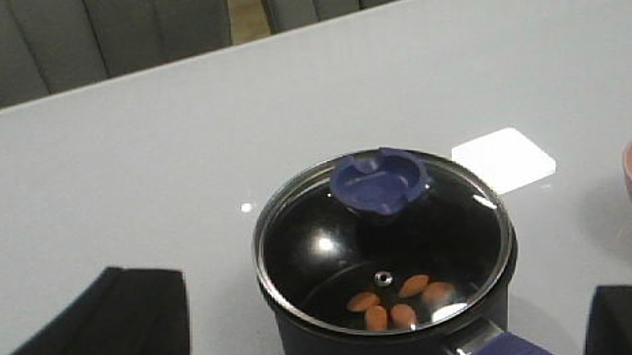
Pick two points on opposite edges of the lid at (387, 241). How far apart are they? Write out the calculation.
Real size ~ 16.5 cm
Edge pixels: (254, 241), (511, 241)
Size in pixels = 511 - 254 = 257 px
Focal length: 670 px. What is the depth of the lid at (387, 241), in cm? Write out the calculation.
Depth = focal length * real size / size in pixels = 670 * 16.5 / 257 = 43.0 cm
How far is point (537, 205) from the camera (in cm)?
58.3
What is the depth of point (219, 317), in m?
0.508
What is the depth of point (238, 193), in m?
0.638
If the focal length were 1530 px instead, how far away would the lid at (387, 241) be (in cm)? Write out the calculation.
Depth = focal length * real size / size in pixels = 1530 * 16.5 / 257 = 98.2 cm
